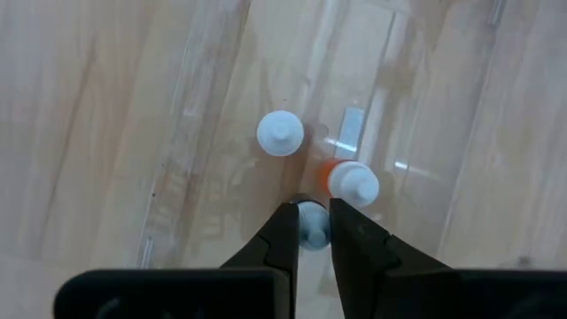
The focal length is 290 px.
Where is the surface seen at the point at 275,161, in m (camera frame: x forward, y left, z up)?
(0.138, 0.005, -0.001)

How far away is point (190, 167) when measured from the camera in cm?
13.8

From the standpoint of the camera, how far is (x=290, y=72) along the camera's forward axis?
0.14 meters

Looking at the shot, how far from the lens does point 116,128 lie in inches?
5.36

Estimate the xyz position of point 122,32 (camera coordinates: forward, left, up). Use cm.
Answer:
(13.4, 7.7, 6.1)

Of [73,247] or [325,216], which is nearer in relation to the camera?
[325,216]

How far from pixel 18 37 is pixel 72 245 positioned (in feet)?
0.33

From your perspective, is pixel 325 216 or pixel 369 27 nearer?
pixel 325 216

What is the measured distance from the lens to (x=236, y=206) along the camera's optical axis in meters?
0.14

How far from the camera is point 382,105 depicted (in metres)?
0.14

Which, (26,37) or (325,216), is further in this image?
(26,37)

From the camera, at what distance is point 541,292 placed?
0.04 meters

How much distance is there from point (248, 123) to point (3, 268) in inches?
5.48

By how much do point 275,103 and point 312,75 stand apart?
22mm

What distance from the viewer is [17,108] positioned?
135 mm

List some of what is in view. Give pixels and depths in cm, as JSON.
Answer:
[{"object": "orange bottle", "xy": [352, 182], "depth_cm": 10.6}]

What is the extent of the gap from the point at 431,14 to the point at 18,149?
21.0 cm

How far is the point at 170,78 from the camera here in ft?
0.45
